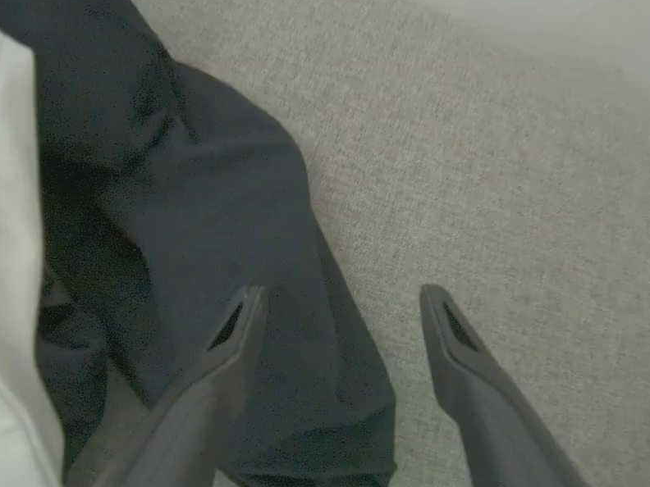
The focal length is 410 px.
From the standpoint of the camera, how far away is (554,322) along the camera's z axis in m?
0.17

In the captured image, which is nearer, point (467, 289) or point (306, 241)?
point (306, 241)

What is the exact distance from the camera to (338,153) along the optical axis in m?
0.17

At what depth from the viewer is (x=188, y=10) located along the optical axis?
178mm

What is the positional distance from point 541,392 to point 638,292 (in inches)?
2.81

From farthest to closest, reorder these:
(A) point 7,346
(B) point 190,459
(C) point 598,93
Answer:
(C) point 598,93 > (A) point 7,346 > (B) point 190,459

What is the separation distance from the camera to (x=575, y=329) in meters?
0.17

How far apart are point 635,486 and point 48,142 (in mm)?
245

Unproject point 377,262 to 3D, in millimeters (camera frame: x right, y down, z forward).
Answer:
(20, 8, 159)

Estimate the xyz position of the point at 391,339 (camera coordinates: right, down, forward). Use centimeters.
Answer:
(2.5, 3.6, 15.2)

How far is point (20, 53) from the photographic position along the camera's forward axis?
101 millimetres

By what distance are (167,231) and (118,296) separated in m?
0.03

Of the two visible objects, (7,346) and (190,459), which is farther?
(7,346)

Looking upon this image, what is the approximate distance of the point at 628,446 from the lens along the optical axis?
0.16 metres

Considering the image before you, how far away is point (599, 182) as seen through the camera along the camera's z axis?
19.1 centimetres

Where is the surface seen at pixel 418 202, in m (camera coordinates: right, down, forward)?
(0.039, -0.017, 0.169)

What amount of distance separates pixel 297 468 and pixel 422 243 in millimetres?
94

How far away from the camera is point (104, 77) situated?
12.2 centimetres

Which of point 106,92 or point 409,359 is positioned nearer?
point 106,92

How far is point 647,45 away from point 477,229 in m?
0.25

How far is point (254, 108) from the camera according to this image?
0.15 metres

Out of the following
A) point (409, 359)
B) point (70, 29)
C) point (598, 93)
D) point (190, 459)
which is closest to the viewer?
point (190, 459)

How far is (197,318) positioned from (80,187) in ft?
0.19
